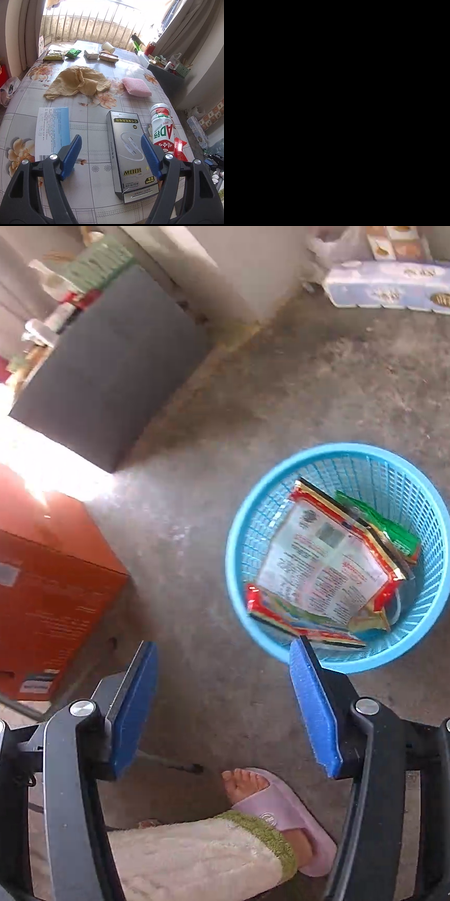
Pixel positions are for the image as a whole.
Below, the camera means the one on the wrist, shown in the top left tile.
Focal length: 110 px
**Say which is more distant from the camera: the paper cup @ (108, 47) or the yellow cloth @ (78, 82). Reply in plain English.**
Of the paper cup @ (108, 47) and the yellow cloth @ (78, 82), the camera is farther from the paper cup.

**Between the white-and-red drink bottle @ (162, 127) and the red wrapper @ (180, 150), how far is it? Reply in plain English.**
Measured in 3D, the distance from the red wrapper @ (180, 150) to the white-and-red drink bottle @ (162, 127) is 8 centimeters.

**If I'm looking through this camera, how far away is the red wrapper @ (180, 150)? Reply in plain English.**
From the lens, the red wrapper @ (180, 150) is about 22 centimeters away.

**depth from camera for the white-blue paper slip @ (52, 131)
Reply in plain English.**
The distance from the camera to the white-blue paper slip @ (52, 131) is 18 centimeters.

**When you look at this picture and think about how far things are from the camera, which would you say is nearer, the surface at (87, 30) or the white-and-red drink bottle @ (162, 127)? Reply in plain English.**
Checking the surface at (87, 30) against the white-and-red drink bottle @ (162, 127), the one with less depth is the white-and-red drink bottle @ (162, 127).

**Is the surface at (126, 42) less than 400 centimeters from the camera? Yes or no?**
Yes

